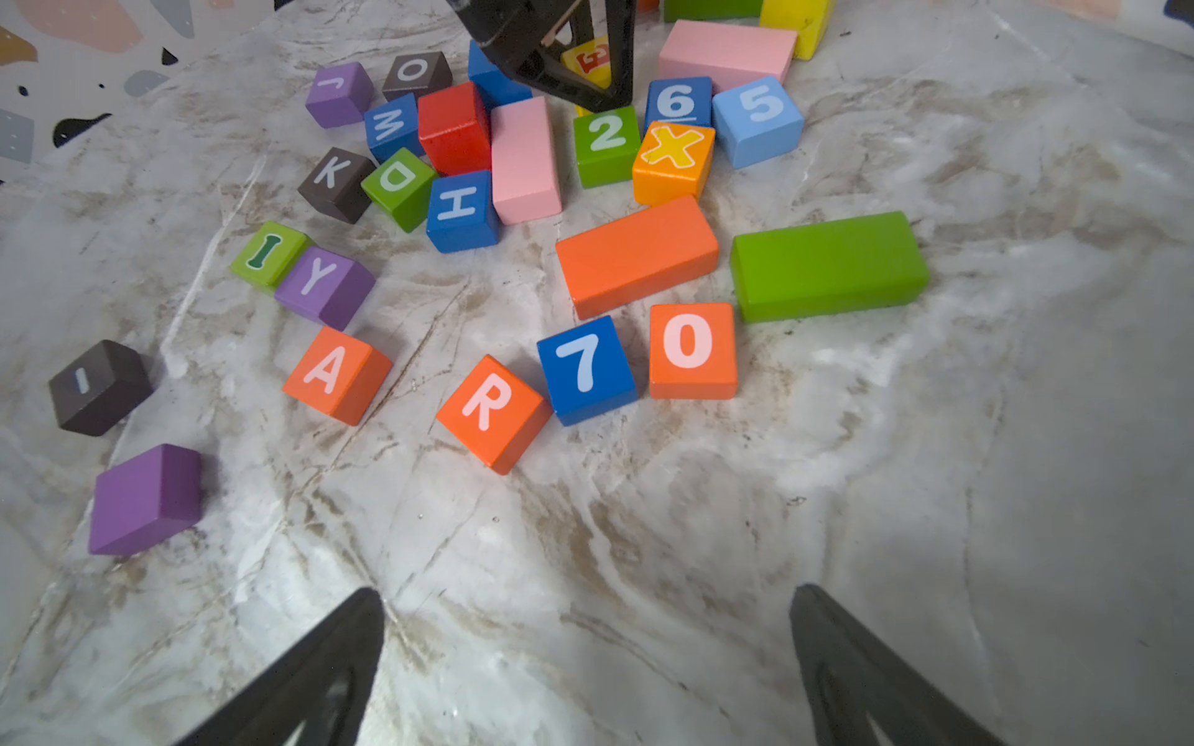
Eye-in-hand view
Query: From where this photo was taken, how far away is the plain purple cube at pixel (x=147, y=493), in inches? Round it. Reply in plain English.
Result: Somewhere near 6 inches.
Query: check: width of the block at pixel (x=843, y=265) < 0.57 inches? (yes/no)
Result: No
